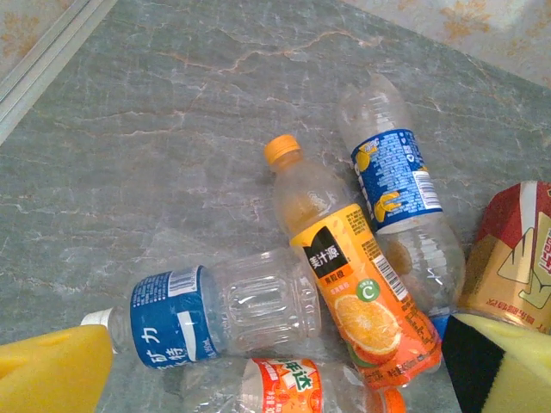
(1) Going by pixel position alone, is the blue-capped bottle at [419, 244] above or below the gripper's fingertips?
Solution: above
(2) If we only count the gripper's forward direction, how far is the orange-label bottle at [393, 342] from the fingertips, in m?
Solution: 0.096 metres
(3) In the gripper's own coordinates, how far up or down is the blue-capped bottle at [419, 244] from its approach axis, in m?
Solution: down: 0.070 metres
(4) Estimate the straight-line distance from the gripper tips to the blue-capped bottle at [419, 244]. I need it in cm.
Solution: 20.6 centimetres
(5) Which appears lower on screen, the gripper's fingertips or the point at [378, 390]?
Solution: the point at [378, 390]
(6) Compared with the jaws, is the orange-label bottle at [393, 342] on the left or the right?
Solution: right
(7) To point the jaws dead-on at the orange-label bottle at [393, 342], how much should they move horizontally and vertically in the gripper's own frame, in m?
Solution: right: 0.079 metres and down: 0.108 metres
